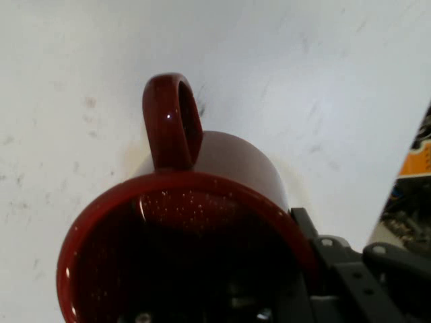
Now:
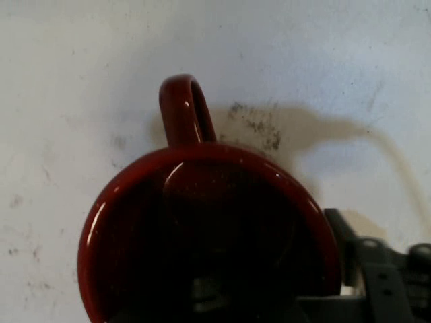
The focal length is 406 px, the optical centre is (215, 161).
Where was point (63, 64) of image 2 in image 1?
[55, 43]
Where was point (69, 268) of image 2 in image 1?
[44, 193]
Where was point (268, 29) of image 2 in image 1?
[200, 33]
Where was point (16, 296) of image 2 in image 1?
[0, 212]
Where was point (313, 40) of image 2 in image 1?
[229, 44]
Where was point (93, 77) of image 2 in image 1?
[76, 54]
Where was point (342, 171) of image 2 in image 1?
[243, 134]
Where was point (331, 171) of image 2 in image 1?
[236, 133]
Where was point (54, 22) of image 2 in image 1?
[52, 13]
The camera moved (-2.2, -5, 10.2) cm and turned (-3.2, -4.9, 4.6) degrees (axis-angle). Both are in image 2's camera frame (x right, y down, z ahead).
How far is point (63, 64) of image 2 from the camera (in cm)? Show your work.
Same point in image 1: (55, 43)
Lens distortion: small
With the camera's turn undone = (55, 43) rotated by (3.2, 4.9, -4.6) degrees = (82, 34)
Parallax in y = 34 - 64 = -30 px
Pixels from centre = 34 - 161 = -127 px
Depth = (focal length · move down - pixels from centre · move ahead) / parallax = (406 · (-5) - (-127) · 10.2) / (-30) = (-2030 - (-1295.4)) / (-30) = -734.6 / (-30) = 24.5 cm
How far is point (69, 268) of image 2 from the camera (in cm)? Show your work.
Same point in image 1: (44, 193)
Lens distortion: small
With the camera's turn undone = (44, 193) rotated by (3.2, 4.9, -4.6) degrees = (86, 181)
Parallax in y = 181 - 268 = -87 px
Pixels from centre = 181 - 161 = 20 px
Depth = (focal length · move down - pixels from centre · move ahead) / parallax = (406 · (-5) - 20 · 10.2) / (-87) = (-2030 - 204) / (-87) = -2234 / (-87) = 25.7 cm
